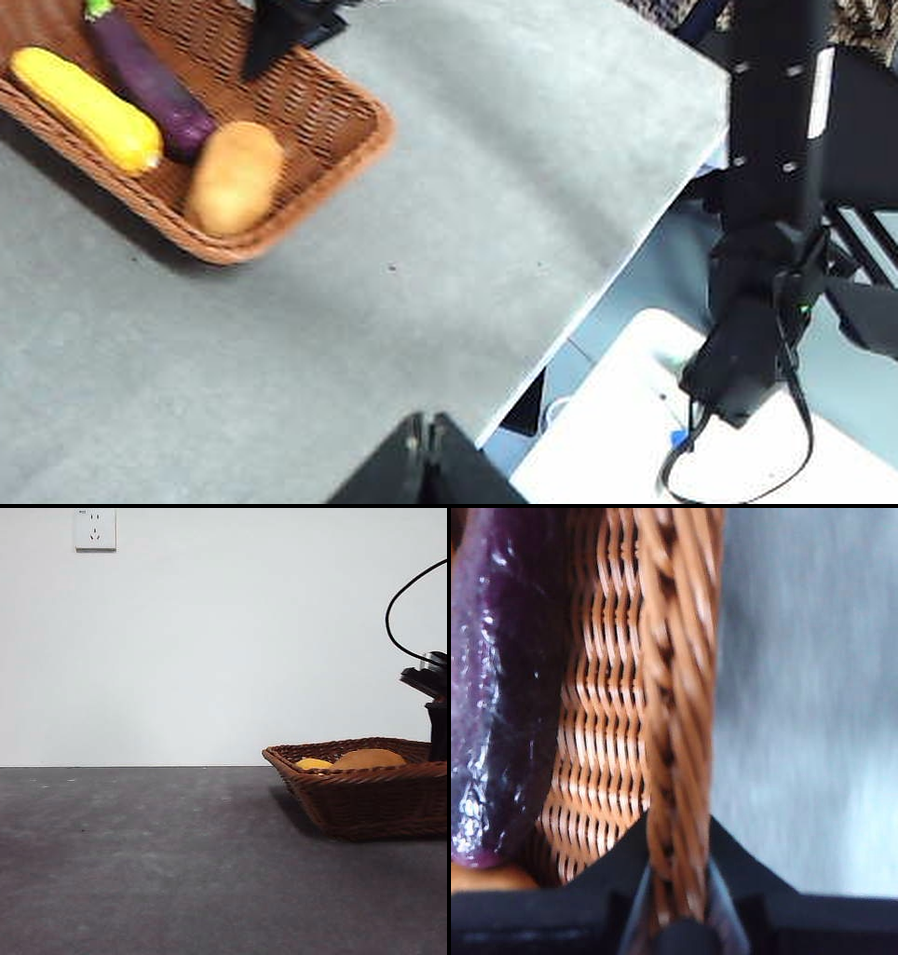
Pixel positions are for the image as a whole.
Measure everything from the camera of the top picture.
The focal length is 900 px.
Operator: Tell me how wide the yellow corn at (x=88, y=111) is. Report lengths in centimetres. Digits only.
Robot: 3.7
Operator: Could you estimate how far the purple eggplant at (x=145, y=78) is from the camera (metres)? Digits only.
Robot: 0.646
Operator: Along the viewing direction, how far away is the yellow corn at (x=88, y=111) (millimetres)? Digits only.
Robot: 591
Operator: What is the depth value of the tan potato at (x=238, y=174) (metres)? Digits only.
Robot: 0.611
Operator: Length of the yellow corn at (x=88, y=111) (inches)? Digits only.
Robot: 4.6
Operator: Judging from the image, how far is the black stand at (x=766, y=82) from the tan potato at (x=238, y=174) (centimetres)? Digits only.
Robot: 34.1
